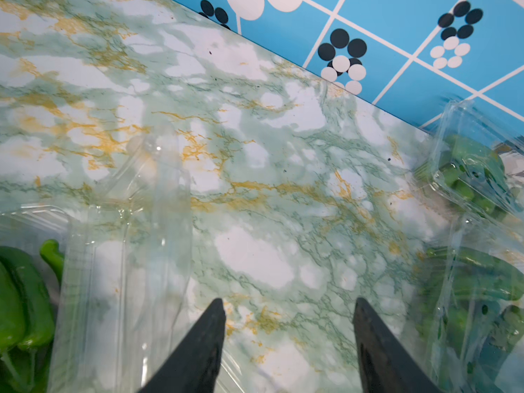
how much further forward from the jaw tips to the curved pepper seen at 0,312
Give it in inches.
1.5
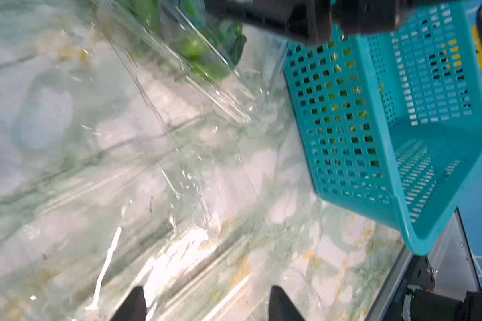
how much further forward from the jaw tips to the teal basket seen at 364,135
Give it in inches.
6.5
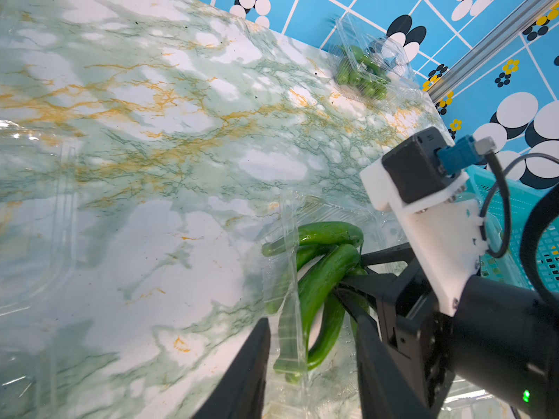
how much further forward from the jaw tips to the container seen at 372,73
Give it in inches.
15.2
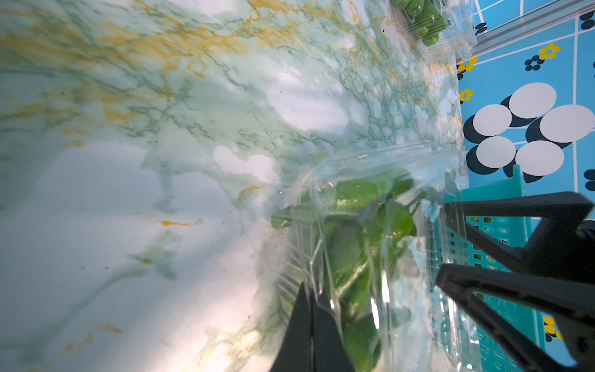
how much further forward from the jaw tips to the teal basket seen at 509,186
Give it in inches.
5.7
